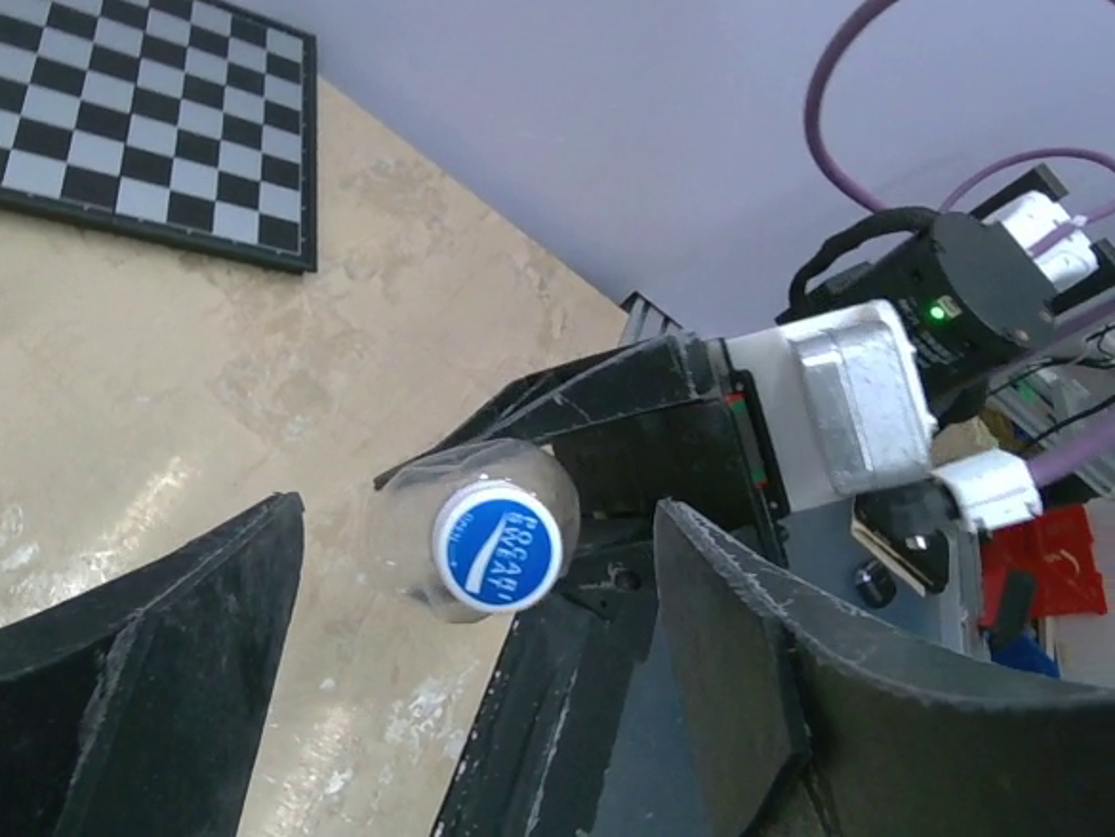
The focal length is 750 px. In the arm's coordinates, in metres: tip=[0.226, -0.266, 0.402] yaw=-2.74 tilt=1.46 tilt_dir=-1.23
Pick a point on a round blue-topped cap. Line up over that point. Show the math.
Round blue-topped cap: at (498, 550)
Where the gripper would land: (421, 553)
Offset right in the image ≈ 0.016 m
Offset up in the image ≈ 0.002 m
Image right, in the arm's axes = (cos(yaw), sin(yaw)) = (cos(-2.74), sin(-2.74)) = (-0.920, -0.391)
Image up, in the arm's axes = (-sin(yaw), cos(yaw)) = (0.391, -0.920)
Move = offset right · image right + offset up · image up = 0.016 · (-0.920, -0.391) + 0.002 · (0.391, -0.920) = (-0.014, -0.008) m
Target = tip + move = (0.226, -0.266) + (-0.014, -0.008) = (0.212, -0.274) m
Length of the move = √((-0.014)² + (-0.008)²) = 0.016 m
Lined up before moving (within 0.02 m)? 0.016 < 0.02, so yes
